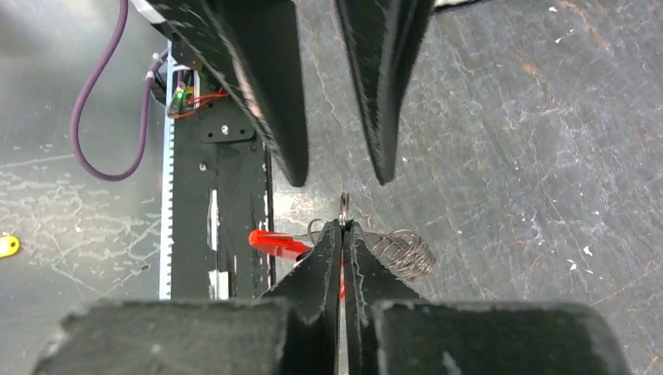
(1) Is the point at column 181, row 29 more remote from the camera than the point at column 57, row 143? (yes/no)
Solution: No.
(2) Compute the norm of the vector from the point at column 610, row 251 to the point at column 6, row 299. Tell me briefly.
Solution: Close to 27.0 inches.
(3) Please report the distance between the lens and the point at column 43, row 285. Tell me briefly.
Solution: Depth: 18.2 inches.
(4) Give the depth of the point at column 354, row 133 relative to the camera. Tell me briefly.
Solution: Its depth is about 18.9 inches.
(5) What depth would a depth sensor at the camera report for the point at column 6, row 299? Tell me briefly.
Solution: Around 18.2 inches.
(6) How long would a straight line from the point at column 181, row 29 to the point at column 354, row 133 be? Tell me briefly.
Solution: Close to 14.5 inches.
